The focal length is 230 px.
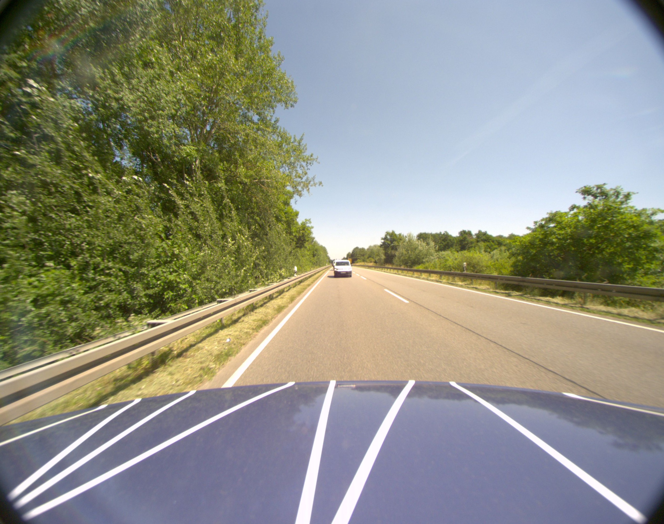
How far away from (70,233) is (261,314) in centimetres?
510

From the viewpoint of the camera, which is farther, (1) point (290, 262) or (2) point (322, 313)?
(1) point (290, 262)

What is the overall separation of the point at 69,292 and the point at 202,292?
9.92 feet

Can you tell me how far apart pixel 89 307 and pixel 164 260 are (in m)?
2.72

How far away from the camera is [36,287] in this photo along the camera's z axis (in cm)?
461

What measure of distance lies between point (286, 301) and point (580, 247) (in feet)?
39.4

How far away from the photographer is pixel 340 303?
941 centimetres

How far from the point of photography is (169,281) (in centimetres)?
628

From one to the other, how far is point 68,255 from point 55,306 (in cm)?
212

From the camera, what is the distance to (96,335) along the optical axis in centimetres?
435

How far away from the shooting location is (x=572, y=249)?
9.48 m

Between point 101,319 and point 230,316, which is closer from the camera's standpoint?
point 230,316

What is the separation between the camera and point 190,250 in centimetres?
763

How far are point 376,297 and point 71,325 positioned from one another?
9378 mm

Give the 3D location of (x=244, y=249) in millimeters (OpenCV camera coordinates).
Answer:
(-3537, -589, 9307)

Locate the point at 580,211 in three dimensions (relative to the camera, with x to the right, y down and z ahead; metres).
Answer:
(9.63, -2.06, 9.10)

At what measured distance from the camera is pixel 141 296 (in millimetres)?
6202

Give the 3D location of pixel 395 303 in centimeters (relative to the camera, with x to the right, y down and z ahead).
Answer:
(240, 150, 894)

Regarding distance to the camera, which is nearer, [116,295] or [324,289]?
[116,295]

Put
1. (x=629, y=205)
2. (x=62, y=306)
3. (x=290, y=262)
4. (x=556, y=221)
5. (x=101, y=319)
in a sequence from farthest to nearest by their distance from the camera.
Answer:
1. (x=290, y=262)
2. (x=556, y=221)
3. (x=629, y=205)
4. (x=101, y=319)
5. (x=62, y=306)

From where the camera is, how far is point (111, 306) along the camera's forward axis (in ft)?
15.3

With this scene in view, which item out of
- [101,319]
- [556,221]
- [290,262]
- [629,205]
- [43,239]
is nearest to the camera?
[43,239]

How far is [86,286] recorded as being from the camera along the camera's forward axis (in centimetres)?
512
